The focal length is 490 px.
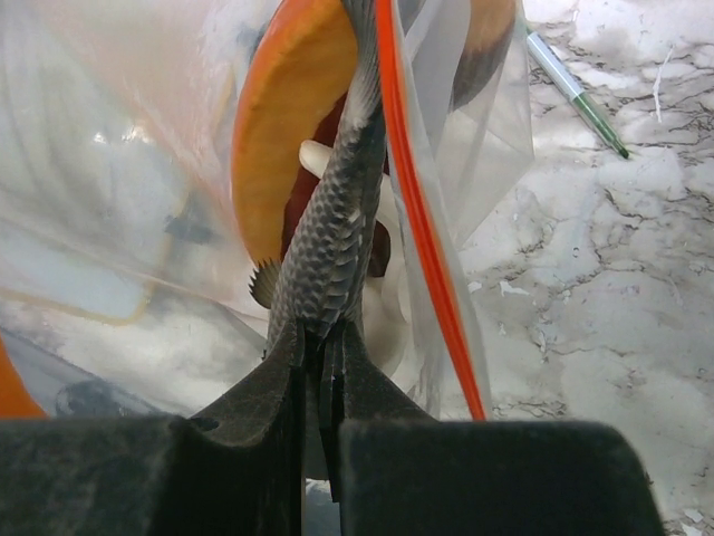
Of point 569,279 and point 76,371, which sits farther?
point 76,371

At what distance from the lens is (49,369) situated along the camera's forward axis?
45.5 centimetres

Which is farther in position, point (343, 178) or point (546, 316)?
point (546, 316)

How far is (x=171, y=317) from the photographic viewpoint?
0.398 metres

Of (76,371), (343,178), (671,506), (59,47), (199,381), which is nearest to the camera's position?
(343,178)

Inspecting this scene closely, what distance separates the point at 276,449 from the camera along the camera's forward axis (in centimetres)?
6.4

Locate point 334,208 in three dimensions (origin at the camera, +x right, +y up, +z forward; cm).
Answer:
(-0.6, 1.5, 12.2)

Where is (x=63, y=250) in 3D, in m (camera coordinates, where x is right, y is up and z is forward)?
(-0.217, 0.013, 0.349)

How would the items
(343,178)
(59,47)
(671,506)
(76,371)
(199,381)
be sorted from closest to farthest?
(343,178) → (671,506) → (59,47) → (199,381) → (76,371)

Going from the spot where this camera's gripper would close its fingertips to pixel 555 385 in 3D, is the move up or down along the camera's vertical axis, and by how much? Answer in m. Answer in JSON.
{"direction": "down", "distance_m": 0.051}

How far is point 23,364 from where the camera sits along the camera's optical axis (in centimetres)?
47.2

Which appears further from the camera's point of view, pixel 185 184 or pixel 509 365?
pixel 185 184

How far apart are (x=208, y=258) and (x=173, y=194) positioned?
5.7 cm

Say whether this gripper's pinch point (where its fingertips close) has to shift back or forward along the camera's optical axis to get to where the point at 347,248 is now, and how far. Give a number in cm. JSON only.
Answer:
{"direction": "back", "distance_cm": 2.5}

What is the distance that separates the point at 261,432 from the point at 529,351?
259 mm

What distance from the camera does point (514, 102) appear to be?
30.0 centimetres

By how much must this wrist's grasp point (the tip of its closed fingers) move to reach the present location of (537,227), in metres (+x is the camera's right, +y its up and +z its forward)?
(0.119, 0.044, 0.146)

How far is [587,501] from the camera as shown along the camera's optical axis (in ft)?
0.100

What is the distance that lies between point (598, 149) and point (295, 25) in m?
0.216

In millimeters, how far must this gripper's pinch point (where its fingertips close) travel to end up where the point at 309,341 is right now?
20

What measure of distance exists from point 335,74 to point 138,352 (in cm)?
34.5

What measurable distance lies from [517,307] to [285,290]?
0.202 meters

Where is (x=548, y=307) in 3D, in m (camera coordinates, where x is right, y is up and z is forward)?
(0.115, -0.024, 0.292)

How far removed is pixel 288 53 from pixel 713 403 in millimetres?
278

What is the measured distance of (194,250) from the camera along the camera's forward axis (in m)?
0.388

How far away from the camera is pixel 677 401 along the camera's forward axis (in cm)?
26.7

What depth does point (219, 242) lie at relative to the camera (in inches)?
15.00
